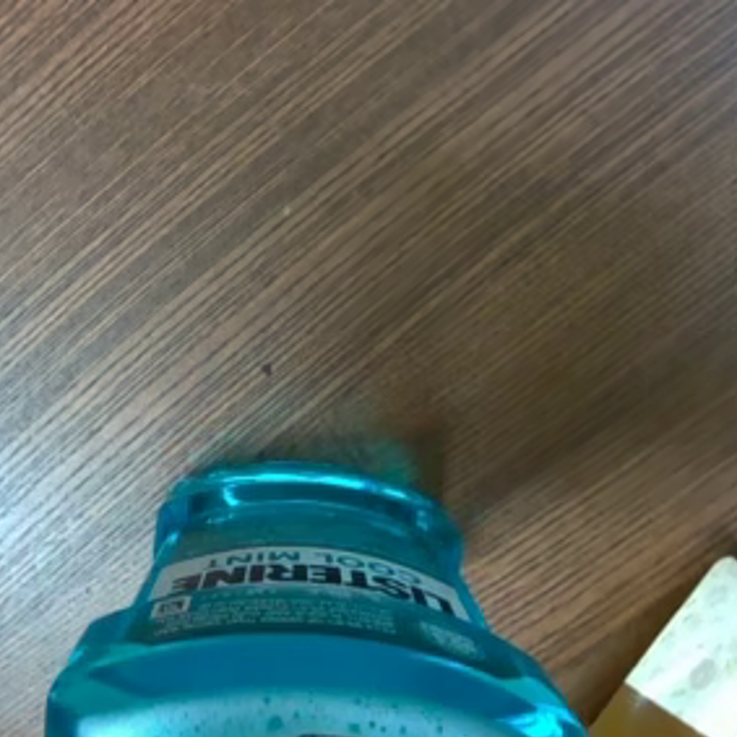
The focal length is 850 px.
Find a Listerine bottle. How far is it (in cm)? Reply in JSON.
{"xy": [313, 699], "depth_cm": 10.6}
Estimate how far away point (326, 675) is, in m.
0.11
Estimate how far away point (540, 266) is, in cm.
22.5
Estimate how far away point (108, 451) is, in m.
0.23
